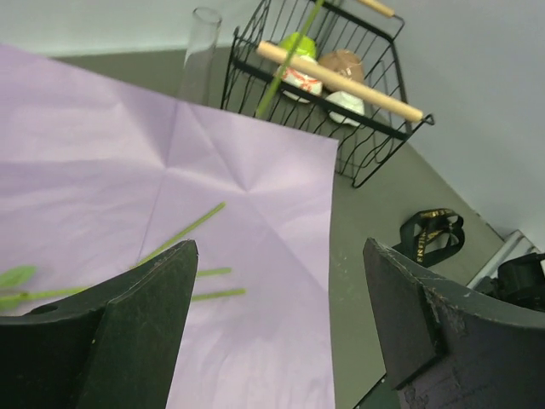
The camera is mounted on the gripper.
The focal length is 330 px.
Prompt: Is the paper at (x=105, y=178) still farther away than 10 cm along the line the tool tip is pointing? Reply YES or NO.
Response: YES.

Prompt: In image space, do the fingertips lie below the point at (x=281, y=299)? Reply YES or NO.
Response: NO.

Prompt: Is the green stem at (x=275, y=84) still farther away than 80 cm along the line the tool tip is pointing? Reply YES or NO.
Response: NO.

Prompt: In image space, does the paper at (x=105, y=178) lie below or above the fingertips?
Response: Above.

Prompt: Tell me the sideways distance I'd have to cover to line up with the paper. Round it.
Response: 24 cm to the left.

